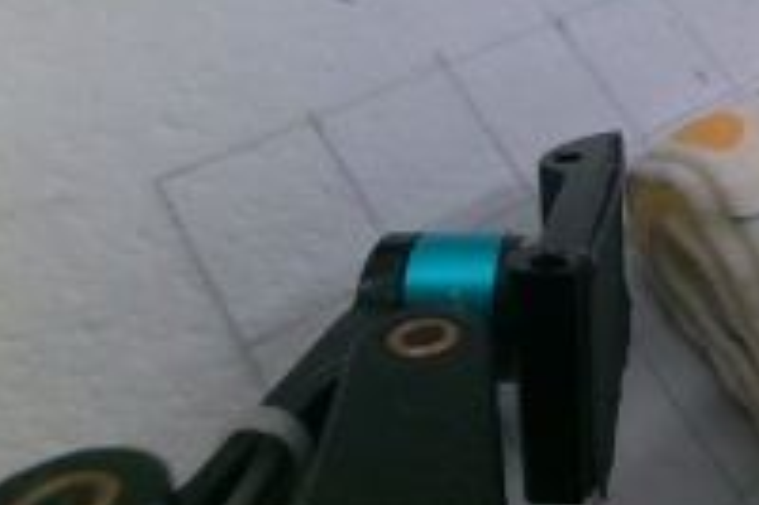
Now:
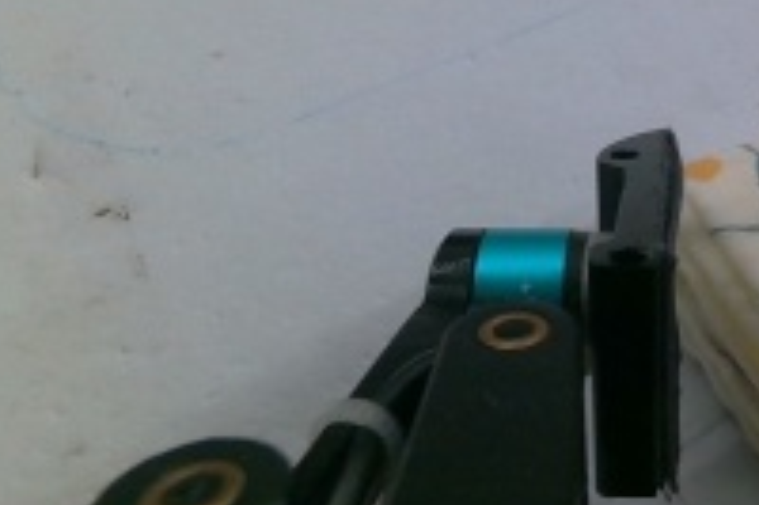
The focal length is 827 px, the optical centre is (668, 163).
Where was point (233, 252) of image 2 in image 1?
out of view
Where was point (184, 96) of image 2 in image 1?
out of view
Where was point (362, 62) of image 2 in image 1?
out of view
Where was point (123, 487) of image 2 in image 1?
on the gripper
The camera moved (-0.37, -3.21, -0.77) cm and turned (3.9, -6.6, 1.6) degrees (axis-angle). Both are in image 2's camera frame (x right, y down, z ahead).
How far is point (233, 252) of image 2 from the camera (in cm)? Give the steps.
Same point in image 1: out of view, so can't triangulate
Estimated depth ~ 12.7 cm
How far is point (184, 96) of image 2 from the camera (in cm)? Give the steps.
Same point in image 1: out of view, so can't triangulate
Estimated depth ~ 13.9 cm
